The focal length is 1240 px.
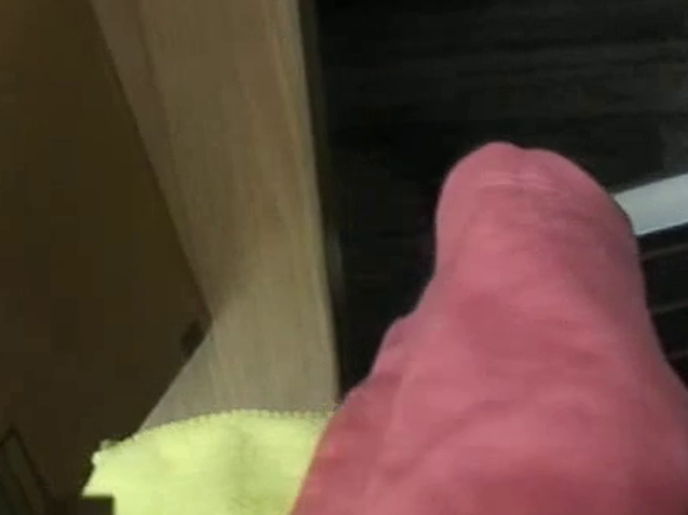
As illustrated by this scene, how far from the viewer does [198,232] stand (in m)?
0.587

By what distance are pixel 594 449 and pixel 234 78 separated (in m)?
0.332

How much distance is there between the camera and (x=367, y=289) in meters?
1.403

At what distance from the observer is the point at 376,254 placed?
4.549ft

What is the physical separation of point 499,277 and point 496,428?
4.3 centimetres

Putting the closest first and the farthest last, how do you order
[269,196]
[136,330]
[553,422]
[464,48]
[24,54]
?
[553,422] → [24,54] → [136,330] → [269,196] → [464,48]

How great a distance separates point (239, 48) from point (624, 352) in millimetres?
310

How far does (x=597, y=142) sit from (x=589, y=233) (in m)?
1.001

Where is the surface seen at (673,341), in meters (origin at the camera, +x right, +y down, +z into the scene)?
(0.179, 0.048, 0.701)

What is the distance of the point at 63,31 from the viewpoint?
526 millimetres

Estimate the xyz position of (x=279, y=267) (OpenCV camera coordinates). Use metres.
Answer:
(-0.031, 0.005, 0.585)

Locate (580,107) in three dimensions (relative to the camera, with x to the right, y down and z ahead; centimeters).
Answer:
(23.1, -14.7, 128.0)

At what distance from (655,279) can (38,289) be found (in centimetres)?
41.0

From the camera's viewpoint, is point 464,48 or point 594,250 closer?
point 594,250

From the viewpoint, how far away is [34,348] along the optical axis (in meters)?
0.450

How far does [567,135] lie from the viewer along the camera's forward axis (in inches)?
50.99

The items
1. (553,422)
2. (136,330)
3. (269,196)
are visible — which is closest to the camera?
(553,422)

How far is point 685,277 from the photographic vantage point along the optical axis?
0.741 meters

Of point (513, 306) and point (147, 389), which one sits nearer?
point (513, 306)

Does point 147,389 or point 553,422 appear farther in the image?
point 147,389

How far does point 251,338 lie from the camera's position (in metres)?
0.602

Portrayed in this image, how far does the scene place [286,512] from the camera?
319 millimetres

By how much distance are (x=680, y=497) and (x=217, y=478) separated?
0.128 metres
